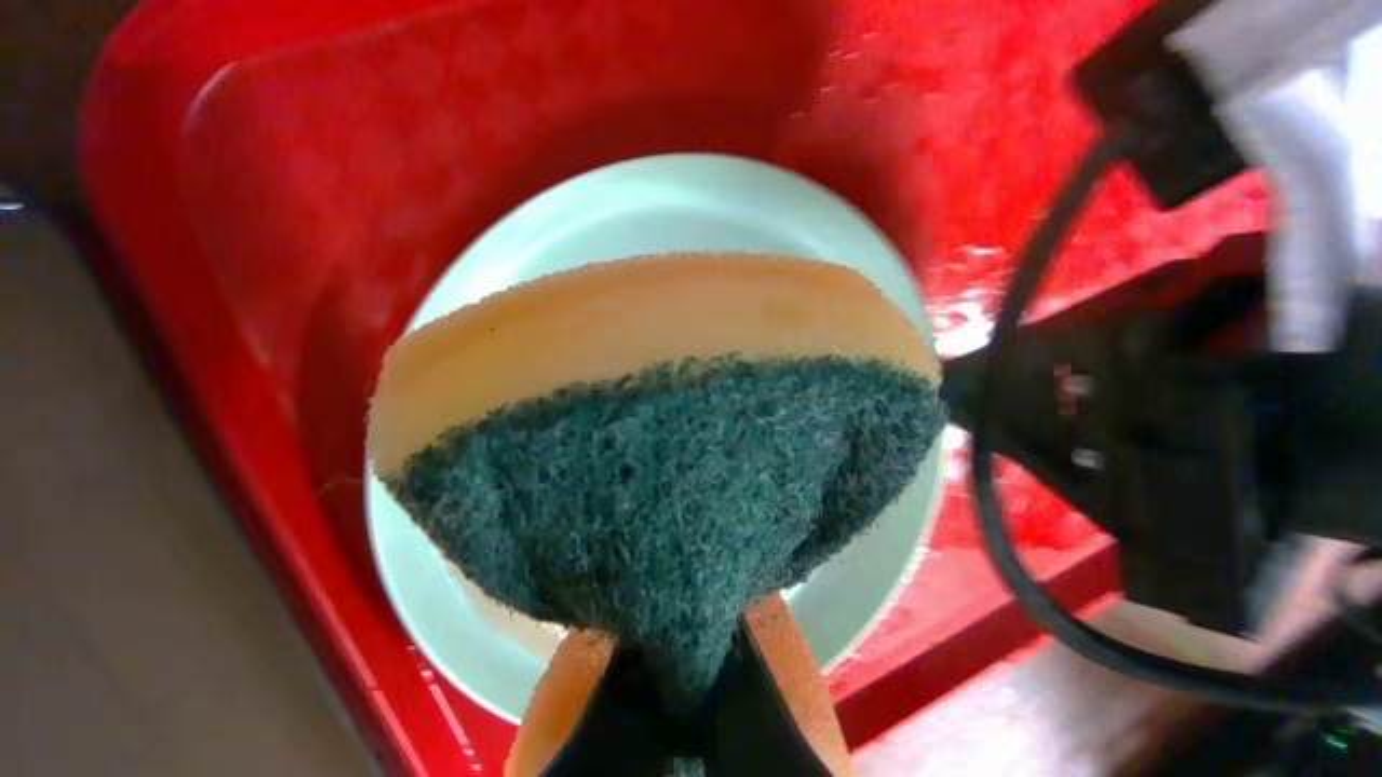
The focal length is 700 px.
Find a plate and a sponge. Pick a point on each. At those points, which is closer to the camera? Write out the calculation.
Plate: pixel (646, 206), depth ≈ 21.1 cm
Sponge: pixel (657, 432), depth ≈ 6.5 cm
Comparison: 6.5 < 21.1
Answer: sponge
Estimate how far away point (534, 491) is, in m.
0.067
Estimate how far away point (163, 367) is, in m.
0.179
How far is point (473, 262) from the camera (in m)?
0.195
